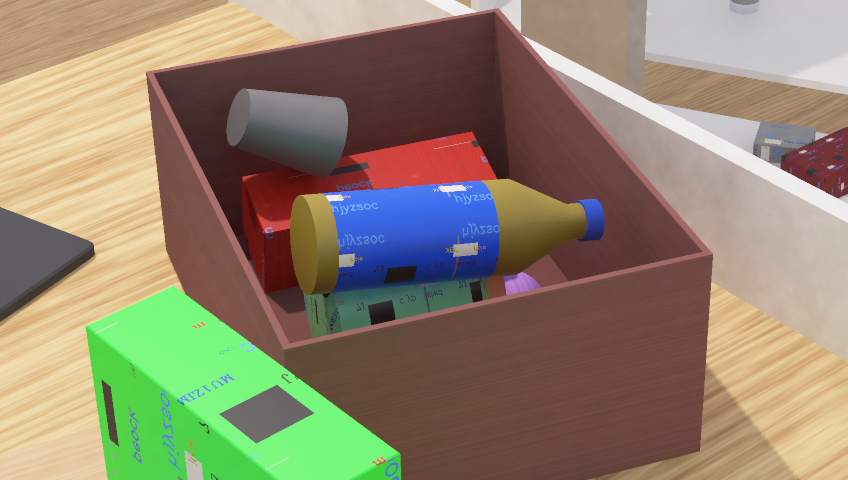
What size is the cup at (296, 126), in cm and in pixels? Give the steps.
Actual span ≈ 9.4 cm
Edge pixels: (231, 105), (344, 142)
Apparent span = √((344 − 231)² + (142 − 105)²) = 119 px
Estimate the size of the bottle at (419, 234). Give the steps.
Actual span ≈ 22.5 cm
Edge pixels: (291, 246), (603, 217)
Apparent span = √((603 − 291)² + (246 − 217)²) = 313 px
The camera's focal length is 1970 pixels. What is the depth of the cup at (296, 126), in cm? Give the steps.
Distance from the camera = focal length × actual span ÷ apparent span = 1970 × 9.4 ÷ 119 = 155.6 cm
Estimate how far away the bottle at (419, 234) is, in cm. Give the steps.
Distance from the camera = focal length × actual span ÷ apparent span = 1970 × 22.5 ÷ 313 = 141.6 cm
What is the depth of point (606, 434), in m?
1.38
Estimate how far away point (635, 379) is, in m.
1.36
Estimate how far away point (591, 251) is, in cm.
153.2
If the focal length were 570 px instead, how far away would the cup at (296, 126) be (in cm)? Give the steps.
Distance from the camera = focal length × actual span ÷ apparent span = 570 × 9.4 ÷ 119 = 45.0 cm
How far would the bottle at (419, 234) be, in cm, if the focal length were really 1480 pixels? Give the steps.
Distance from the camera = focal length × actual span ÷ apparent span = 1480 × 22.5 ÷ 313 = 106.4 cm
